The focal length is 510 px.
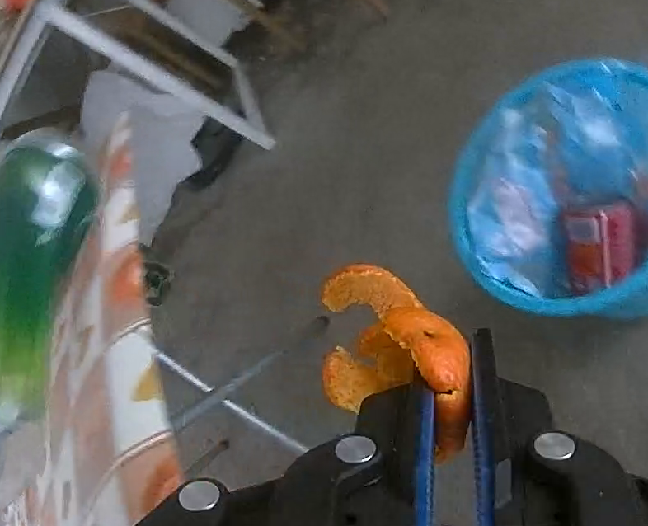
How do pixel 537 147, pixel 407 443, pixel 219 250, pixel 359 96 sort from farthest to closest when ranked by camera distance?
pixel 219 250, pixel 359 96, pixel 537 147, pixel 407 443

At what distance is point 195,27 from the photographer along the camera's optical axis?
176.2 cm

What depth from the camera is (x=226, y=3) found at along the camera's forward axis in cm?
173.9

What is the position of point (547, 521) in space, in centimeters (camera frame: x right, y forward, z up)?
(3.0, 6.2, -3.9)

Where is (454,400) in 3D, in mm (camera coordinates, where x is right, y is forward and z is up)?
(26, 100, -29)

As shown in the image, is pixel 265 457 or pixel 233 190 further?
pixel 233 190

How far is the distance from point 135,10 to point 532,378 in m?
1.85

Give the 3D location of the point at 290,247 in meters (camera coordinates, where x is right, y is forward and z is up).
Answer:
(-0.072, 1.090, 0.032)

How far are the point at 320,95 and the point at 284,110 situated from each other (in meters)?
0.15

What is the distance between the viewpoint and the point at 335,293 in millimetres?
146

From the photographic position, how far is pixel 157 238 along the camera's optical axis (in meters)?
1.80

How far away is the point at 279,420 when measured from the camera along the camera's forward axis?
943mm

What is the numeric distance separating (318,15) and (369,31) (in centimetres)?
34.5

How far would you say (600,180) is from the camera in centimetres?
41.7

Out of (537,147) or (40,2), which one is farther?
(40,2)

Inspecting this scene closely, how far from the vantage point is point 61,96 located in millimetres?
2098

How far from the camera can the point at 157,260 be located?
171.5 cm

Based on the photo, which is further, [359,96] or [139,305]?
[359,96]

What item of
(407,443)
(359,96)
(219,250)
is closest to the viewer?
(407,443)

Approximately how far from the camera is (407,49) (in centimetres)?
101.1

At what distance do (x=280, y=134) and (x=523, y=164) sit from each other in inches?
37.34

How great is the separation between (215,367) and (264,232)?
13.44 inches

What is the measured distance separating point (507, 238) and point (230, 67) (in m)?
1.49
